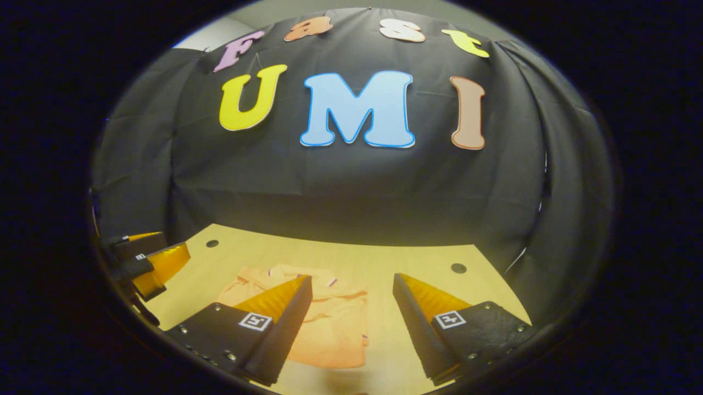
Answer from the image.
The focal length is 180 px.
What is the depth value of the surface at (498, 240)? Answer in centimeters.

52.0

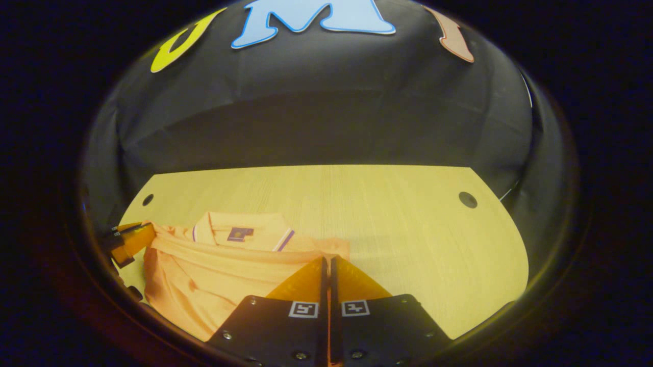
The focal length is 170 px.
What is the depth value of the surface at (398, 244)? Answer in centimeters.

20.3

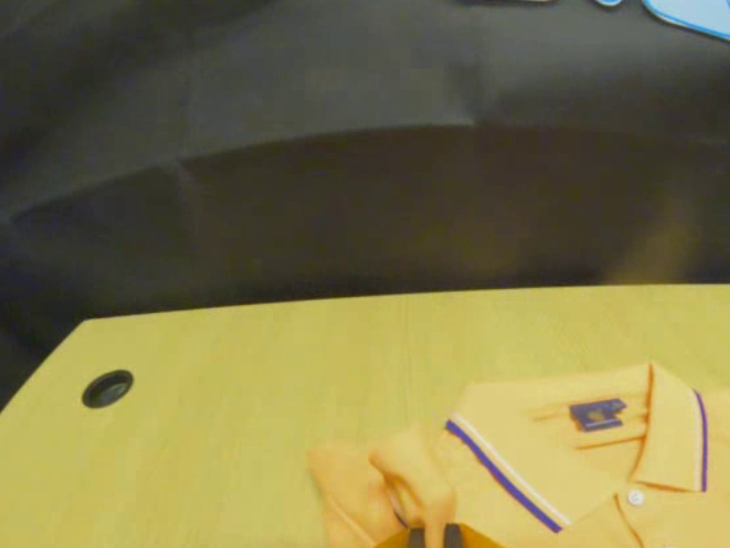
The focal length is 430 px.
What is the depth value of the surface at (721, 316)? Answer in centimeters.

31.7

